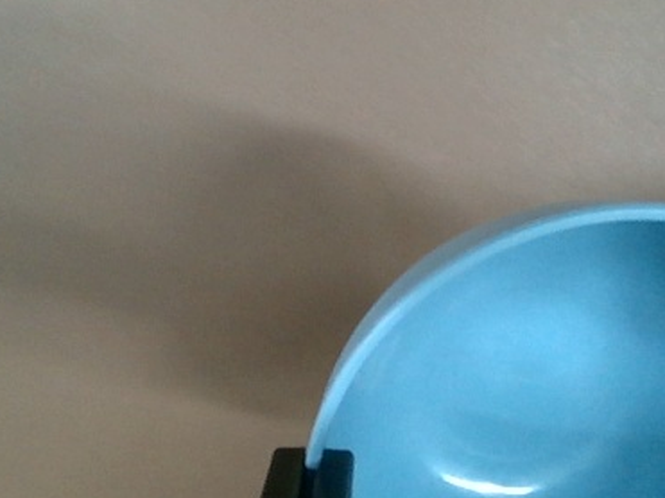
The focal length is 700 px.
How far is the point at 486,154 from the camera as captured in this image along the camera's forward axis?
30.7 cm

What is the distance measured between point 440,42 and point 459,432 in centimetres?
17.1

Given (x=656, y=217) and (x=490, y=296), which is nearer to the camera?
(x=656, y=217)

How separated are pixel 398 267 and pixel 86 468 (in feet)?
0.599

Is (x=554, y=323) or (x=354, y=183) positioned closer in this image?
(x=554, y=323)

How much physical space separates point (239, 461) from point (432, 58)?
0.695 feet

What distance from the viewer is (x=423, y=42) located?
11.60 inches

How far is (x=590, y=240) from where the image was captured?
6.72 inches

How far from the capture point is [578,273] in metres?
0.178

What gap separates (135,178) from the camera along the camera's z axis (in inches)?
12.14

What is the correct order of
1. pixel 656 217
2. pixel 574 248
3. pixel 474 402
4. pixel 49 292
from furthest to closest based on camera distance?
pixel 49 292
pixel 474 402
pixel 574 248
pixel 656 217

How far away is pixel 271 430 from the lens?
1.114 ft

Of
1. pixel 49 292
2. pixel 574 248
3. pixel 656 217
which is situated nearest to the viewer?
pixel 656 217

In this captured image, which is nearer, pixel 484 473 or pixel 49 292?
pixel 484 473

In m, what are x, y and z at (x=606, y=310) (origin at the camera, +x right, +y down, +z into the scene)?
(0.074, 0.017, 0.184)

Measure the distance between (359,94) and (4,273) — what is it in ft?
0.588

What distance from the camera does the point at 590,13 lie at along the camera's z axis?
0.958ft

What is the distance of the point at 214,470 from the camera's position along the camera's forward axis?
345 millimetres

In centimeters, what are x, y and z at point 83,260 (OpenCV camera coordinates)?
(-11.3, 0.5, 31.8)

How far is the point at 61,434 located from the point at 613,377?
0.262 m

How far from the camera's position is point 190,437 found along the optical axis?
34.0cm

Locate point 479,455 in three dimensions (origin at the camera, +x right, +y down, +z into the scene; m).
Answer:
(0.043, 0.061, 0.202)

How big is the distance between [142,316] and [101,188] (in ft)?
0.201
